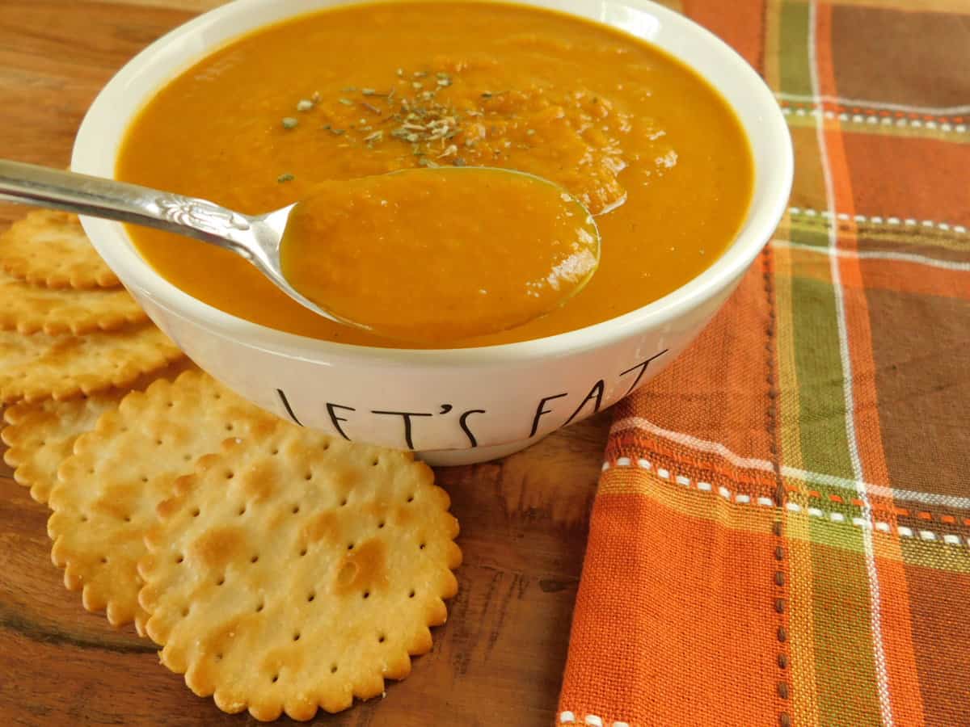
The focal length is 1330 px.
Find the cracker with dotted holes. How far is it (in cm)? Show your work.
Pixel: (135, 481)
Endpoints: (67, 586), (207, 375)
Span in pixels = sqrt((207 - 67)^2 + (586 - 375)^2) = 253 px
Real span: about 5.2 cm
Depth = focal length * real span / span in pixels = 1330 * 5.2 / 253 = 27.3 cm
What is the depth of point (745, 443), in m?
0.279
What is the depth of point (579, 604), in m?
0.249
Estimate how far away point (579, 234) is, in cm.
24.2
